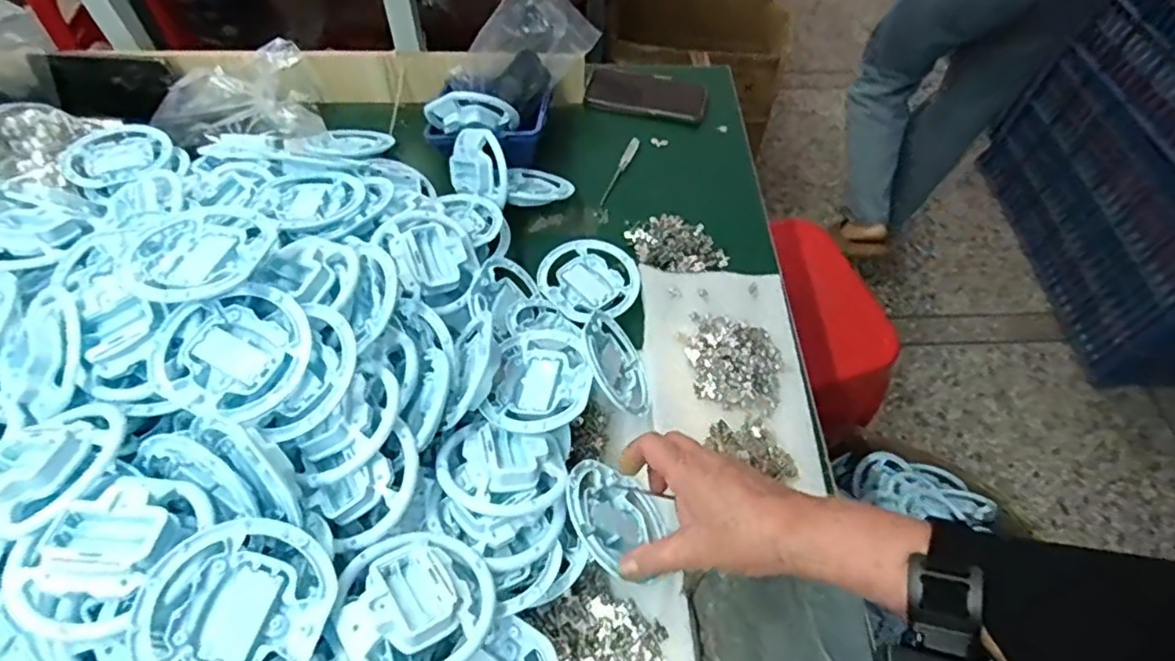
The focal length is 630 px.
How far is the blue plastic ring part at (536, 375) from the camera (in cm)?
55.1
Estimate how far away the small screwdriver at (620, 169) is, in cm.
79.9
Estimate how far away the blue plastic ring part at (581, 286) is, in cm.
68.8
